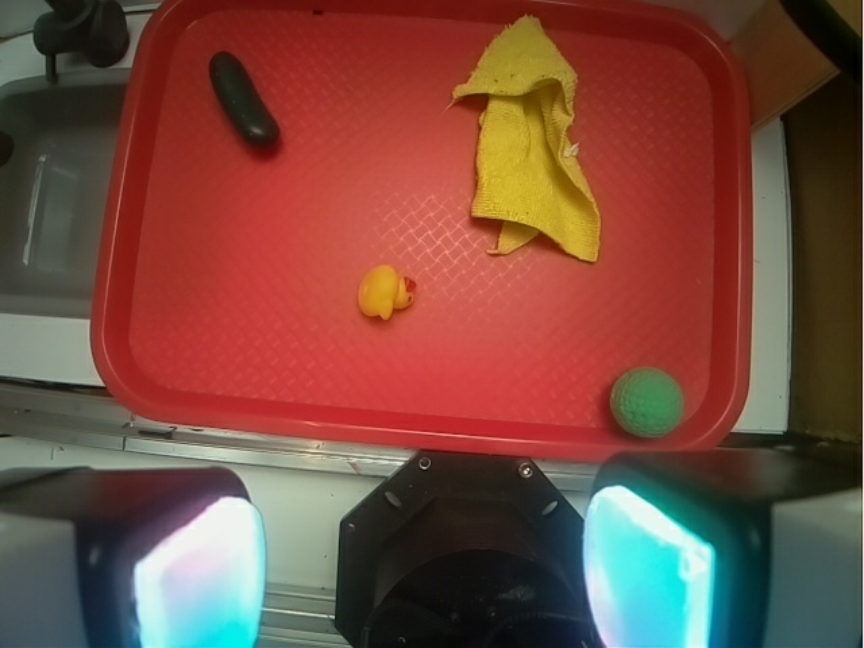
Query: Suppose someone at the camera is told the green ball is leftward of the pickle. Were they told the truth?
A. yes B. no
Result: B
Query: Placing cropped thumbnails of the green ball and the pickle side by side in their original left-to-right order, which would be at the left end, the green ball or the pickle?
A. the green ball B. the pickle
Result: B
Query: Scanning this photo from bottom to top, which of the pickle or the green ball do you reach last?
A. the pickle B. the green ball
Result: A
